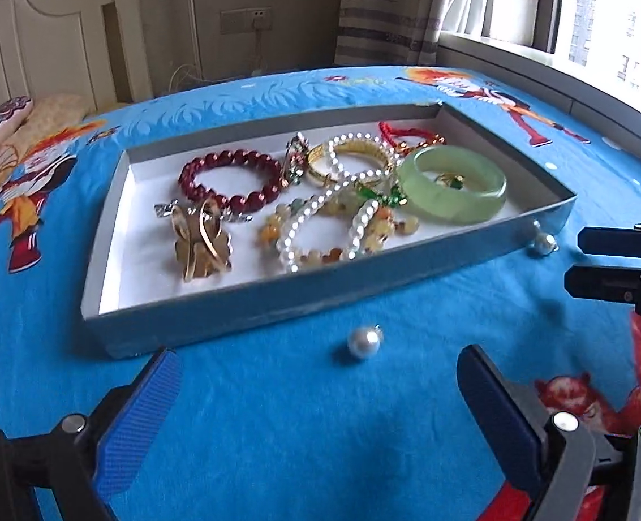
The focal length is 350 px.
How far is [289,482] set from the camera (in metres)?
0.108

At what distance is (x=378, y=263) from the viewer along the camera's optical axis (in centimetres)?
15.3

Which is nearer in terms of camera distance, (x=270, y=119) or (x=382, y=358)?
(x=382, y=358)

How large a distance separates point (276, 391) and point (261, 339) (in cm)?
2.7

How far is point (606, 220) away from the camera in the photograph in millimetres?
225

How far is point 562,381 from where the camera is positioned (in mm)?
130

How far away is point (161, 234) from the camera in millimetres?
202

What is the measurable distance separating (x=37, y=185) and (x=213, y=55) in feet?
3.120

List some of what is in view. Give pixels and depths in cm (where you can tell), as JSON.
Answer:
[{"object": "green jade bangle", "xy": [457, 189]}, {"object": "grey tray", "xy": [264, 305], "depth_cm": 14.7}, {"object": "red bead bracelet", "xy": [231, 178]}, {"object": "gold brooch", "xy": [202, 248]}]

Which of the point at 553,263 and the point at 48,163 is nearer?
the point at 553,263

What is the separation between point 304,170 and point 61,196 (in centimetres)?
22.3

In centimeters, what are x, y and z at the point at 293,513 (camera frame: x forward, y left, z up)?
(9.9, 0.9, -8.9)

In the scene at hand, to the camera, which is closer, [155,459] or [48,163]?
[155,459]

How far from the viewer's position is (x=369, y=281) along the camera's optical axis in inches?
6.29

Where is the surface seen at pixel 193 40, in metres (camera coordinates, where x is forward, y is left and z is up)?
(0.914, 0.412, 0.710)

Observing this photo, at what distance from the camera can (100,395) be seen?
0.419ft

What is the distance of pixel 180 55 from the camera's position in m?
0.948

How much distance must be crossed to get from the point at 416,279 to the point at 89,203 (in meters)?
0.252
